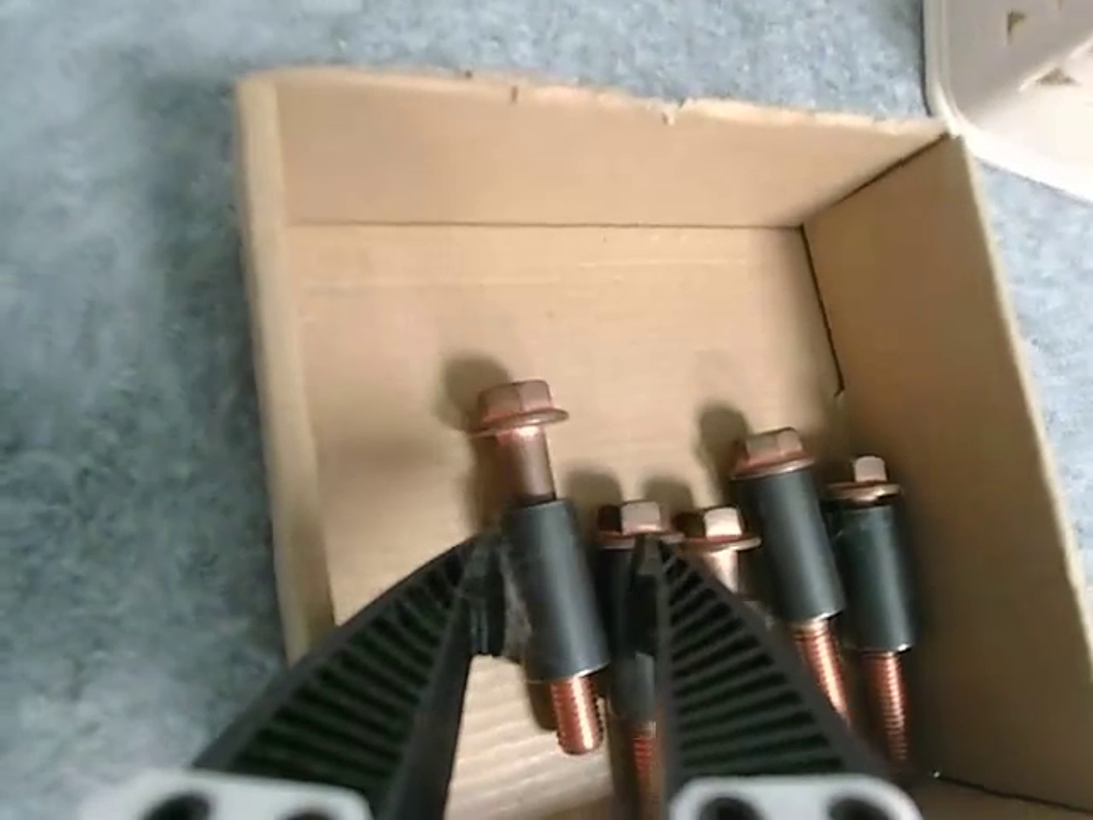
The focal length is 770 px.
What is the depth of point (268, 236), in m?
0.109
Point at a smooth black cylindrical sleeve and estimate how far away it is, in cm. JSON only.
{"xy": [549, 559], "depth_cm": 15.0}
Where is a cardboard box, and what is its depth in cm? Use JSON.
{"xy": [707, 265], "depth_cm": 20.5}
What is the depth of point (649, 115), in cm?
14.3
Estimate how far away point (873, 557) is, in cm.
18.3
